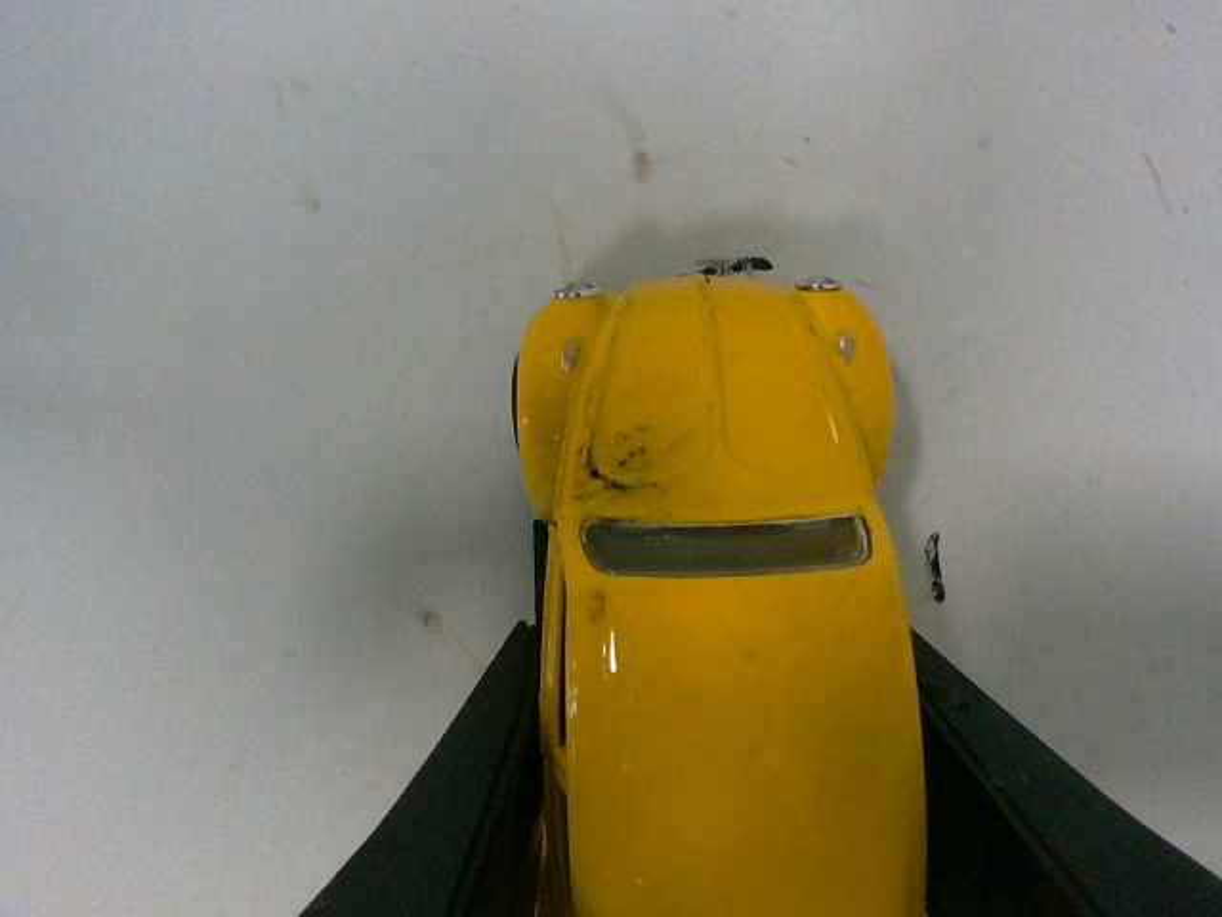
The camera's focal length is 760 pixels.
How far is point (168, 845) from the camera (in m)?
0.104
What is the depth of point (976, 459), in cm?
11.8
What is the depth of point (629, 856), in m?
0.072
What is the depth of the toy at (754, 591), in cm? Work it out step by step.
Real span: about 3.9 cm
Endpoints: (542, 602), (901, 584)
Apparent span = sqrt((901 - 542)^2 + (602 - 584)^2) = 359 px
Distance = focal length * real span / apparent span = 760 * 3.9 / 359 = 8.3 cm
